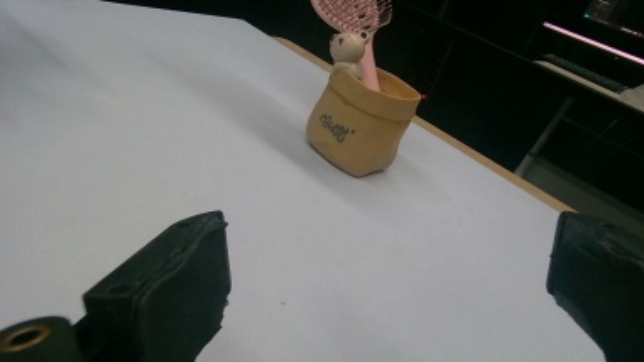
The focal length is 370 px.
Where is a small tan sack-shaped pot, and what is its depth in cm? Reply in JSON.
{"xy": [359, 119], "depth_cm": 29.2}
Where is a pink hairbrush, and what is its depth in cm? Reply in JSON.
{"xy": [362, 19], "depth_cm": 31.2}
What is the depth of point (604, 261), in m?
0.073
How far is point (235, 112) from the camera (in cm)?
34.4
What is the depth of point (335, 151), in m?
0.313
